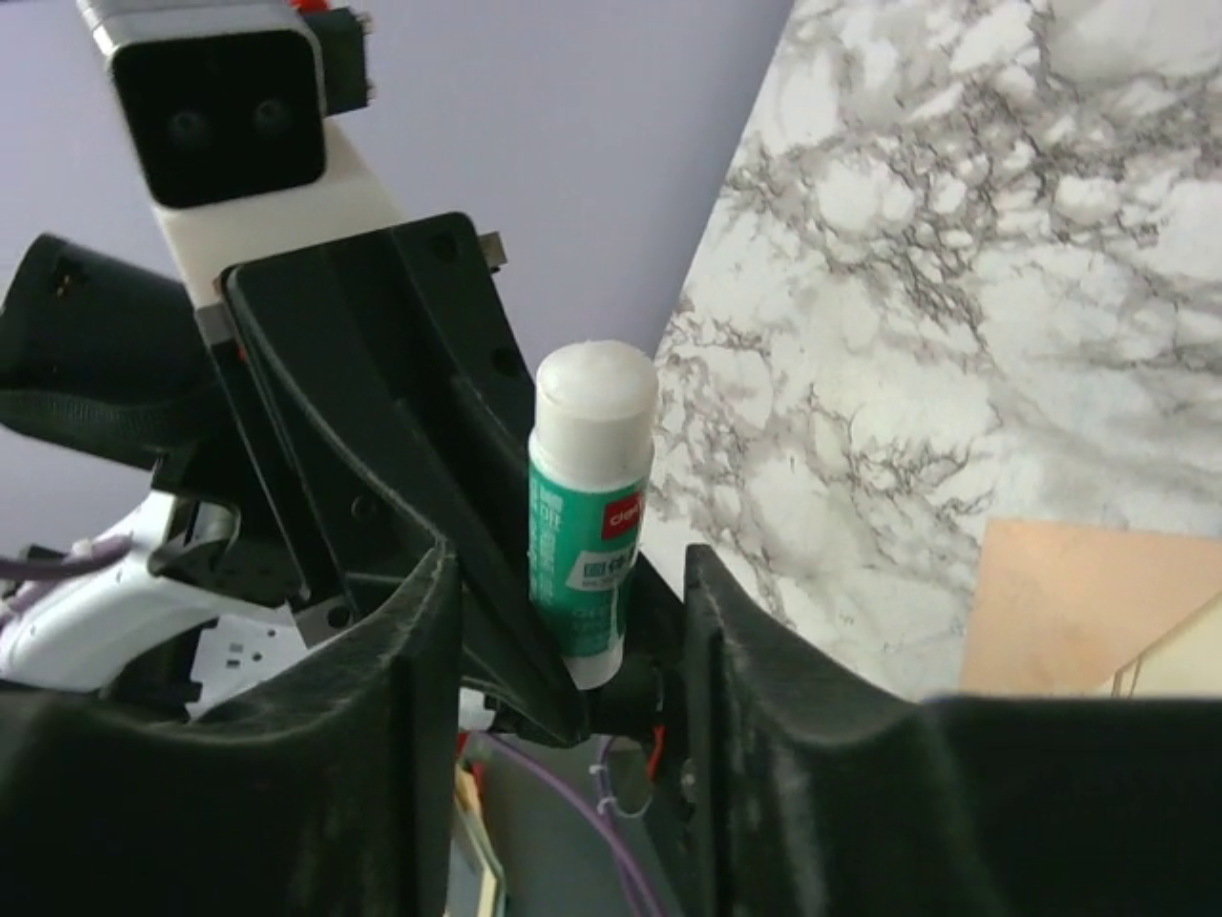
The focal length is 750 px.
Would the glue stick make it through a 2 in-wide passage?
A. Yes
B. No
A
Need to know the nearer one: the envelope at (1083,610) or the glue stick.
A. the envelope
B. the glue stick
B
